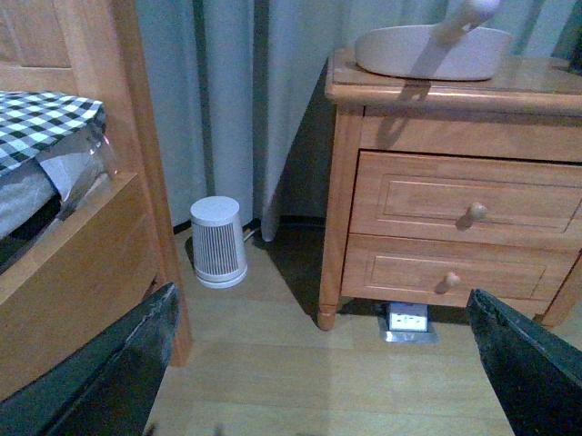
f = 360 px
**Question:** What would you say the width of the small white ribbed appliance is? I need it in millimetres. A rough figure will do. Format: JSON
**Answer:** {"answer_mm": 118}

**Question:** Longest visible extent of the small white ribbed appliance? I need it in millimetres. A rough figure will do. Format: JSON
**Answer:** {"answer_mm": 221}

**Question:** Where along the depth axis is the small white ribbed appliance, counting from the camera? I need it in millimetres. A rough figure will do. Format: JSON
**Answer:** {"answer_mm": 821}

